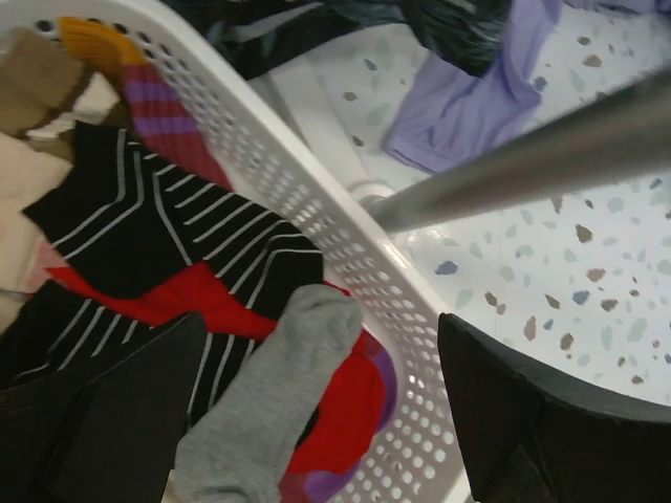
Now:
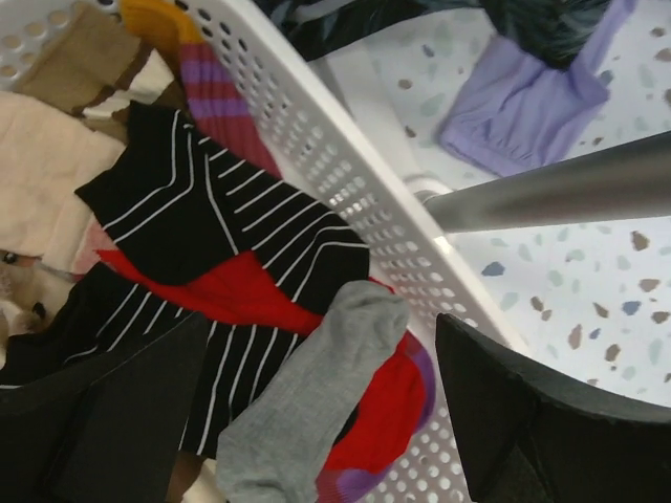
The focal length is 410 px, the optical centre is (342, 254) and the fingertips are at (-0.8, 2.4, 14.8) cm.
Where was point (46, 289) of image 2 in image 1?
out of view
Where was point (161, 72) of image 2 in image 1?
[106, 93]
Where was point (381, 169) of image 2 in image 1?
[321, 176]
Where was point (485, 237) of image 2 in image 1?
[437, 237]
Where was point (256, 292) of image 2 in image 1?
[211, 301]
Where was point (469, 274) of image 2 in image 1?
[413, 271]
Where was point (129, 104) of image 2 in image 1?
[75, 125]
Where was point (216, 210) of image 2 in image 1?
[167, 223]
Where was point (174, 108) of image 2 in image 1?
[119, 127]
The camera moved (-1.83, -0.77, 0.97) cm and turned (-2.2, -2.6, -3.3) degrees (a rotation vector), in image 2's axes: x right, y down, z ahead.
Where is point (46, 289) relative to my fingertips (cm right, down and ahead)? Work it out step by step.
Match in image 1: out of view, so can't triangulate
Depth ≈ 20.8 cm
Right of the camera ≈ -15.2 cm
Down from the camera ≈ 1.8 cm
From the fingertips = (right, down, depth) − fingertips = (-15.2, 1.8, 20.8) − (-0.8, 2.4, 14.8) = (-14.4, -0.6, 6.0) cm
Is that point where the fingertips would close? no
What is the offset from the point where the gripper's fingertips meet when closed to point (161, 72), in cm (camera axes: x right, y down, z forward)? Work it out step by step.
Match in image 1: (106, 93)
Lens distortion: small
Without the rotation = (106, 93) rotated by (2.2, 2.6, 3.3) degrees = (136, 66)
Parallax in x = 136 − 161 = -25 px
Pixels from centre = 136 − 342 = -206 px
Depth = (focal length × move right − pixels from centre × move ahead) ÷ parallax = (410 × (-1.83) − (-206) × 0.97) ÷ (-25) = (-750.3 − (-199.82)) ÷ (-25) = -550.48 ÷ (-25) = 22.0 cm
Right of the camera ≈ -9.8 cm
Down from the camera ≈ -9.9 cm
From the fingertips = (right, down, depth) − fingertips = (-9.8, -9.9, 22.0) − (-0.8, 2.4, 14.8) = (-9.0, -12.3, 7.2) cm
Is that point where the fingertips would close? no
